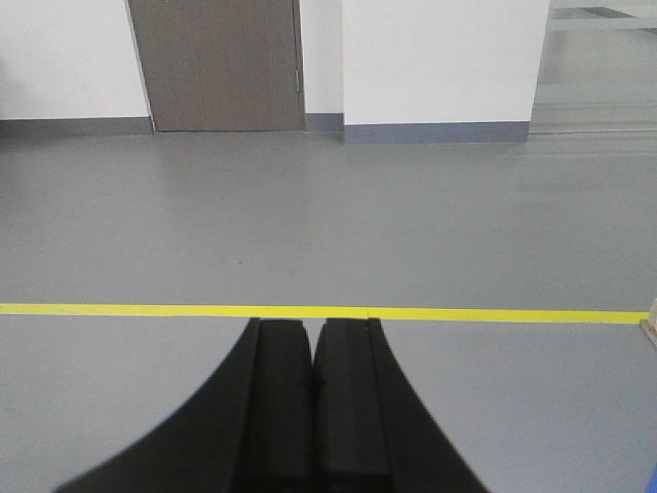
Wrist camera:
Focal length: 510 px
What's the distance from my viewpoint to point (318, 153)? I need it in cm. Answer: 263
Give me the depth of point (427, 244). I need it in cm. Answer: 180
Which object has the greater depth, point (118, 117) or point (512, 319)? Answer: point (118, 117)
